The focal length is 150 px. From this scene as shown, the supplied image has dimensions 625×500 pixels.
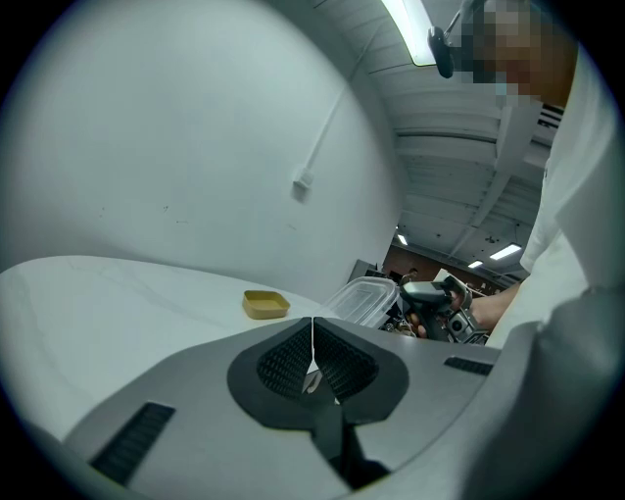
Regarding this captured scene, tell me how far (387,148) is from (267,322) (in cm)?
177.6

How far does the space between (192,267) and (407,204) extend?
3.72 meters

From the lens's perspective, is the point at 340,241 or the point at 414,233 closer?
the point at 340,241

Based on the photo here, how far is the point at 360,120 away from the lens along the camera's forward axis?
0.87 m

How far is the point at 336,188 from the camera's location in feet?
3.09

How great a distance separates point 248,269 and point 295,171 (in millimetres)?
551

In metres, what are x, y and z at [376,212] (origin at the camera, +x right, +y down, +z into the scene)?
(0.679, -0.399, 1.466)

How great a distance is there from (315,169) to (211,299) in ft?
2.64

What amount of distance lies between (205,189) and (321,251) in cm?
78.6

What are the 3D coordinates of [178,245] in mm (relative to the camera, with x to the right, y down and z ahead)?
(-517, -16, 458)

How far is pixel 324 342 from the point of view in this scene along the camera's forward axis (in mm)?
91

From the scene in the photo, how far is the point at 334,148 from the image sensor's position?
32.03 inches

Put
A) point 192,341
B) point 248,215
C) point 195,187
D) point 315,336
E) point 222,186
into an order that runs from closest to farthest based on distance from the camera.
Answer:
point 315,336
point 192,341
point 195,187
point 222,186
point 248,215

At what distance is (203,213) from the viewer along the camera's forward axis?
1.607 feet

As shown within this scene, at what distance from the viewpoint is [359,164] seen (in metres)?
1.02

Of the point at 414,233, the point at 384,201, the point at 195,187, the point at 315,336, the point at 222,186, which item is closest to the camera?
the point at 315,336

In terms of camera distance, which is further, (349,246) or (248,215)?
(349,246)

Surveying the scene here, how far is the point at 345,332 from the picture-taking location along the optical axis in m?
0.08

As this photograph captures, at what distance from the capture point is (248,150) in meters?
0.52

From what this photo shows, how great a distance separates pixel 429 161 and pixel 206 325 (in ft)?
8.42

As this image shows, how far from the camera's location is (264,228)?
695mm

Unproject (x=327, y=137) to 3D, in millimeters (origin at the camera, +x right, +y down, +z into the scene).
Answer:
(90, -666, 749)
